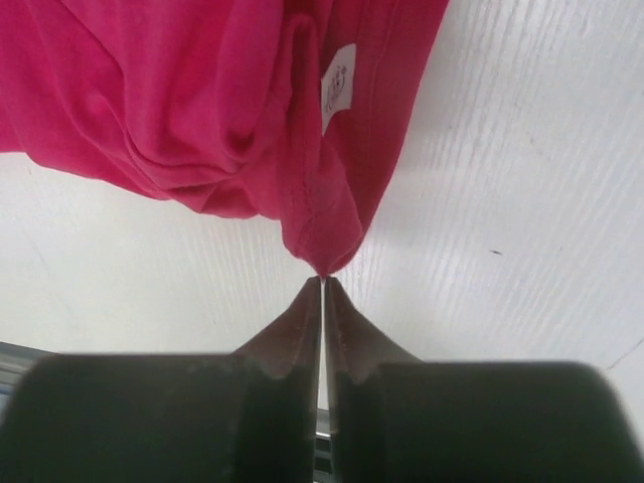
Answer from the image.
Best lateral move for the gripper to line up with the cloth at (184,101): left.
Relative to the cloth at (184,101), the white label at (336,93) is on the right in the image.
